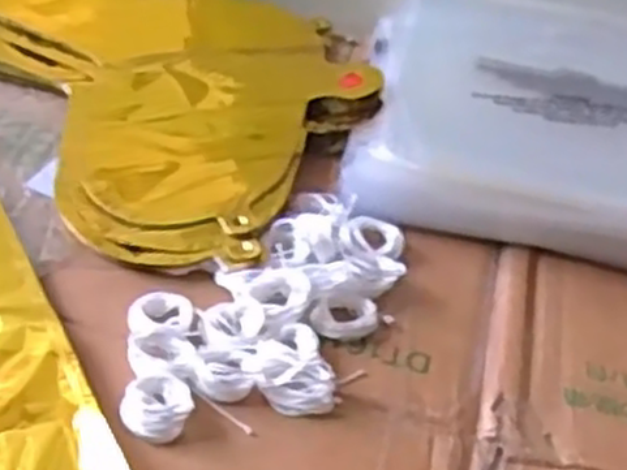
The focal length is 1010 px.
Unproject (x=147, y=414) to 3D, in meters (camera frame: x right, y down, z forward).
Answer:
(-0.067, 0.073, 0.402)

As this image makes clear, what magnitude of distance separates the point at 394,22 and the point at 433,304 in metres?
0.239

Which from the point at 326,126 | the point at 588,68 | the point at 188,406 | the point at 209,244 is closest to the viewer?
the point at 188,406

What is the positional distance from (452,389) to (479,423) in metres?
0.020

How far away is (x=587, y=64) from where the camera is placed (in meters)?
0.645

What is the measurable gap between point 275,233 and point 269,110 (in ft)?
0.334

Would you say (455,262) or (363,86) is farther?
(363,86)

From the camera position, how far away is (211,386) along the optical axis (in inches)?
16.53

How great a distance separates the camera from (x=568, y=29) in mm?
675

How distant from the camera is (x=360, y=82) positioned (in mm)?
586

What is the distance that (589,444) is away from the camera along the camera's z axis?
1.431 ft

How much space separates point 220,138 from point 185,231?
0.077 meters

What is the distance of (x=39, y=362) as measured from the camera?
41.2 cm

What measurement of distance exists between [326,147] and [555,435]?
0.210 metres

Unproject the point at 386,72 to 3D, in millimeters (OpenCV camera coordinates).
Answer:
(42, -95, 611)

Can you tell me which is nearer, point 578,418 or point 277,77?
point 578,418

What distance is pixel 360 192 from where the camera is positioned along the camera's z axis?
1.716 feet

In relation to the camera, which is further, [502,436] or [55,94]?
[55,94]

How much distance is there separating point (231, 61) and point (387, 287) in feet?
0.649

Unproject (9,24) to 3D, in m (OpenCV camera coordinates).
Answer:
(-0.193, -0.134, 0.634)

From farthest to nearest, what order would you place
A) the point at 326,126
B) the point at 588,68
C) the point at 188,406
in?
the point at 588,68 > the point at 326,126 > the point at 188,406

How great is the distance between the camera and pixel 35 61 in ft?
1.991

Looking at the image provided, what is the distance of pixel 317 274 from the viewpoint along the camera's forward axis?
1.556 ft
